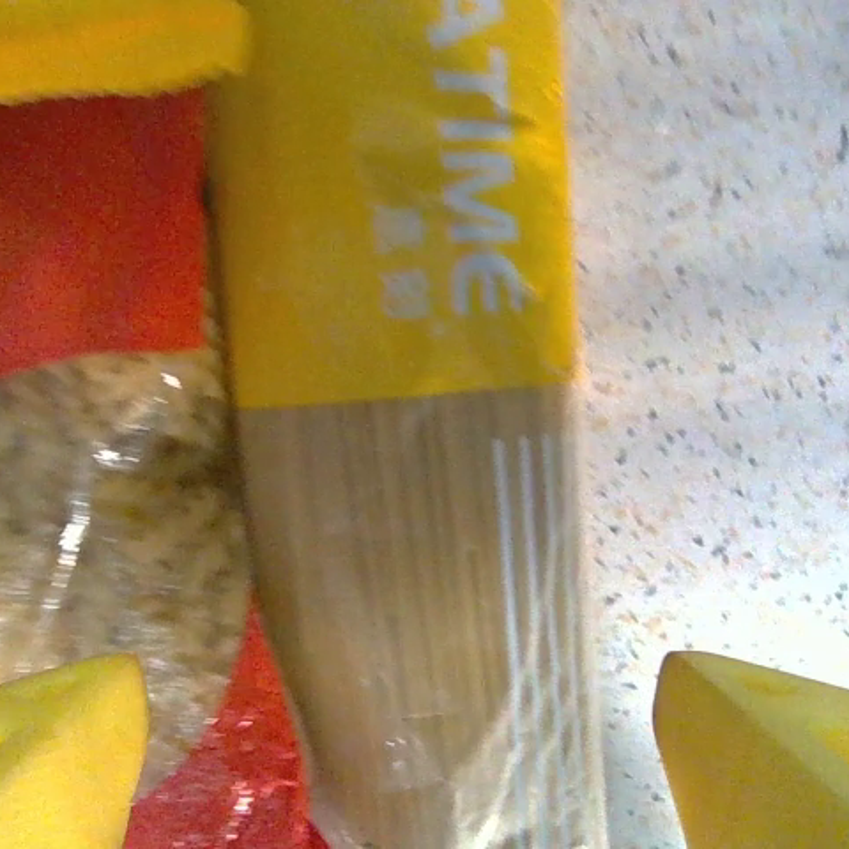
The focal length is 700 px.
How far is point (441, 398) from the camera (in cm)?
13.7
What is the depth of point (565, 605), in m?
0.152
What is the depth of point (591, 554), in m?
0.175
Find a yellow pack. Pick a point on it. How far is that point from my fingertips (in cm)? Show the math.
Where the fingertips would meet: pixel (400, 688), depth ≈ 9.3 cm
Yellow pack: pixel (393, 167), depth ≈ 13.2 cm
Forward = object depth − fingertip depth = 13.2 − 9.3 = 3.9 cm
Right of the fingertips ≈ -0.1 cm
Down from the fingertips ≈ -8.5 cm
Distance = √(forward² + right² + down²) = √(3.9² + (-0.1)² + (-8.5)²) = 9.4 cm
